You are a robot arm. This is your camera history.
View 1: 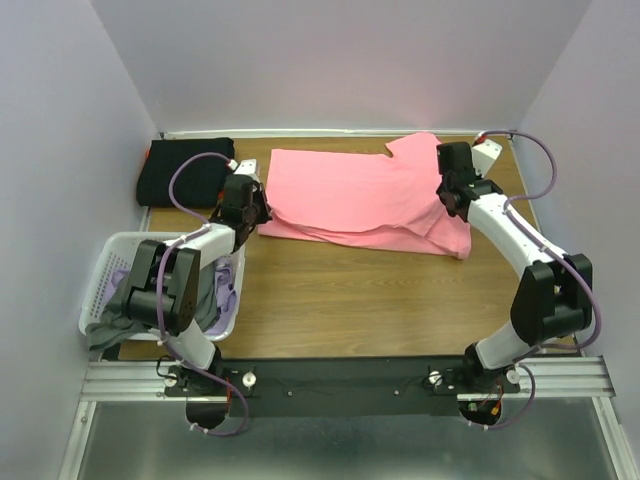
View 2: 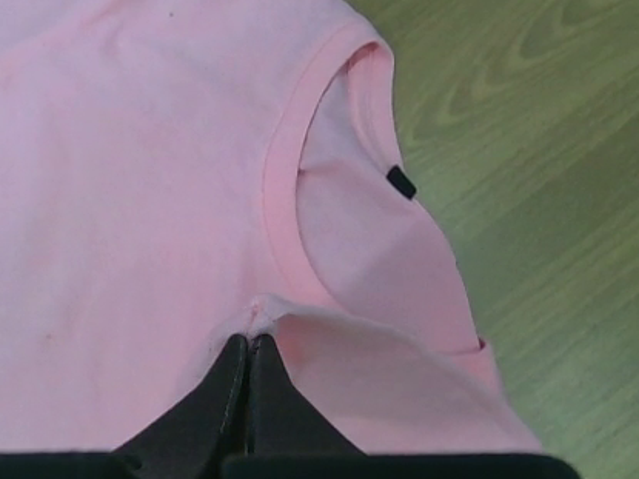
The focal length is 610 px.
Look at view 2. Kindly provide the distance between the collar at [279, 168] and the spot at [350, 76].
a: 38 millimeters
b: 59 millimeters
b

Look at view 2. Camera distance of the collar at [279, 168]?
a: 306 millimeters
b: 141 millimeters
a

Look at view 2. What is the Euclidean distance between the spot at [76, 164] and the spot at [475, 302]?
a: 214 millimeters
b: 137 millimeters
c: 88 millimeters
a

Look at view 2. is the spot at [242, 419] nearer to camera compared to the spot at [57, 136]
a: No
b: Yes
b

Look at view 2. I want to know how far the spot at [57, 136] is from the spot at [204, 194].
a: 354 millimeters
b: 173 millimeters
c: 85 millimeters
c

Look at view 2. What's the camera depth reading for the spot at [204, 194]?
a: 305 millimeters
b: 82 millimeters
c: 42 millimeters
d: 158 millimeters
a

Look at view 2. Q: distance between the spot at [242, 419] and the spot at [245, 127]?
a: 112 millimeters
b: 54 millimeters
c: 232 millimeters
c

